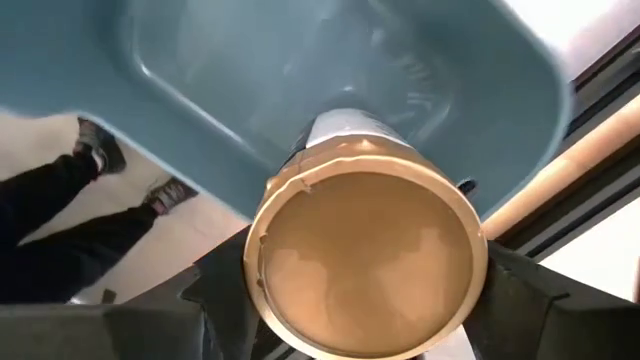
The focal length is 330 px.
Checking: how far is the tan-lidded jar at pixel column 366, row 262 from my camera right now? About 8.4 cm.
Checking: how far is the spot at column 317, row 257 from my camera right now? About 8.4 cm.
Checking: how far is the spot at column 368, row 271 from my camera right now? About 8.5 cm.
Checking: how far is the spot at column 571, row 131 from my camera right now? About 18.2 cm.
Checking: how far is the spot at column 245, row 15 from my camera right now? About 17.6 cm.
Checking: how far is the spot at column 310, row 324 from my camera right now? About 8.7 cm.
